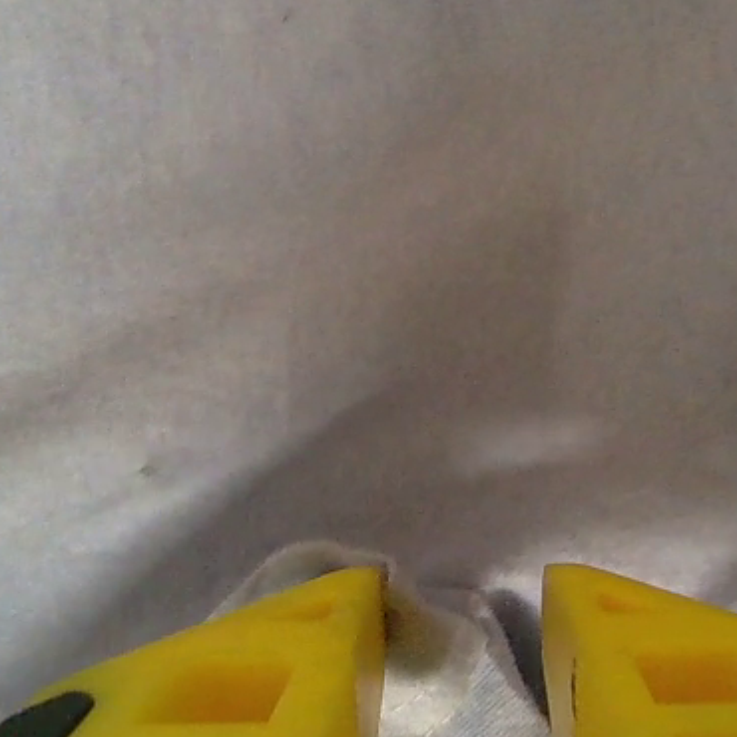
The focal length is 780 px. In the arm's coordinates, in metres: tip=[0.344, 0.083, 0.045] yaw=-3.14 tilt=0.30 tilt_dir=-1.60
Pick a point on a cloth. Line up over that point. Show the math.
Cloth: at (477, 206)
Going straight down, the gripper lands at: (458, 502)
Gap right in the image ≈ 0.004 m
Gap up in the image ≈ 0.047 m
Image right, in the arm's axes = (cos(yaw), sin(yaw)) = (cos(-3.14), sin(-3.14)) = (-1.000, -0.002)
Image up, in the arm's axes = (-sin(yaw), cos(yaw)) = (0.002, -1.000)
Move = gap right × image right + gap up × image up = 0.004 × (-1.000, -0.002) + 0.047 × (0.002, -1.000) = (-0.004, -0.047) m
Target = tip + move = (0.344, 0.083) + (-0.004, -0.047) = (0.340, 0.036) m
Length of the move = √((-0.004)² + (-0.047)²) = 0.047 m
Lined up to begin with (within 0.02 m)? 0.047 ≥ 0.02, so no
